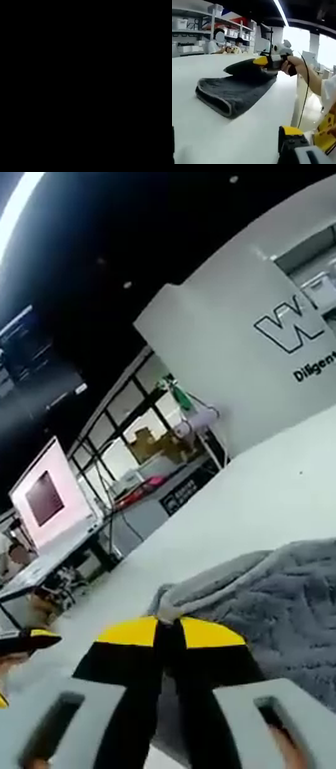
Prompt: So how far is the spot at (223, 137) from the spot at (270, 45)?
(A) 2.40 m
(B) 3.82 m
Response: A

Prompt: If I drew a straight line from the spot at (219, 63) to the spot at (274, 150), how long would it be?
(A) 1.51 m
(B) 0.73 m
(C) 3.14 m
Response: B

Prompt: Which is at a greater distance from the camera, the spot at (270, 45) or the spot at (223, 137)?
(A) the spot at (270, 45)
(B) the spot at (223, 137)
Response: A

Prompt: What's the length of the vector from the spot at (218, 17) to the spot at (184, 17)?
(A) 2.25 m
(B) 1.04 m
Response: B

Prompt: How far does the camera sit from the spot at (184, 17)?
(A) 1.86 m
(B) 5.41 m
(C) 3.79 m
(D) 2.66 m
Response: A

Prompt: Can you tell how far the spot at (218, 17) is from the camera?
(A) 2.39 m
(B) 4.12 m
Response: A

